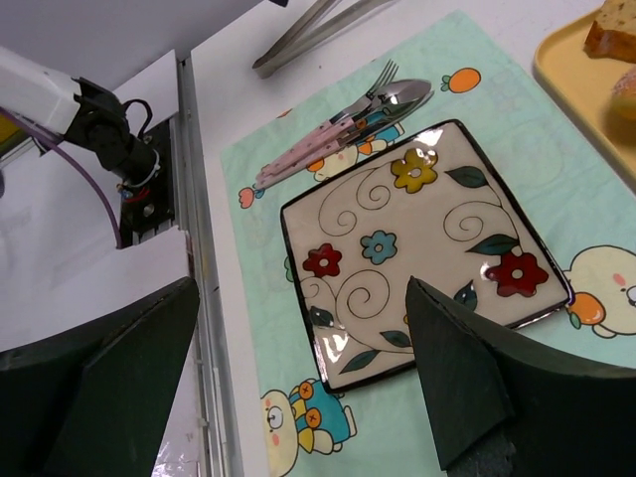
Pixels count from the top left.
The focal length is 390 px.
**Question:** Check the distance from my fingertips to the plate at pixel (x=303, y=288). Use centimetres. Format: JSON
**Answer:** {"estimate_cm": 23.6}

